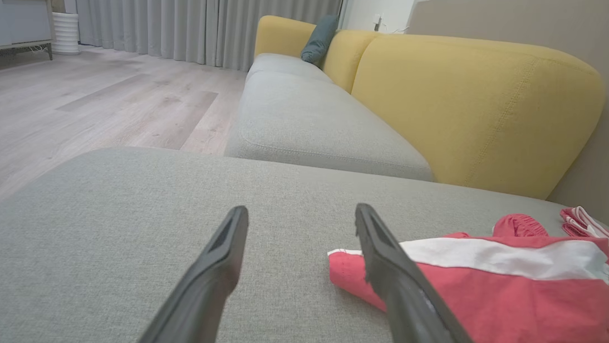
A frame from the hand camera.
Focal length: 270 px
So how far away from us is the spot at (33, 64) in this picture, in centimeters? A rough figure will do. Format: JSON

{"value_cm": 208}

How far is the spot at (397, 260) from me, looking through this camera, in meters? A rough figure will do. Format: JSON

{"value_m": 0.08}

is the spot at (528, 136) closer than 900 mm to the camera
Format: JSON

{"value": true}

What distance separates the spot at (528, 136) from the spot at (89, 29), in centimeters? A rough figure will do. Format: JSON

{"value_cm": 431}

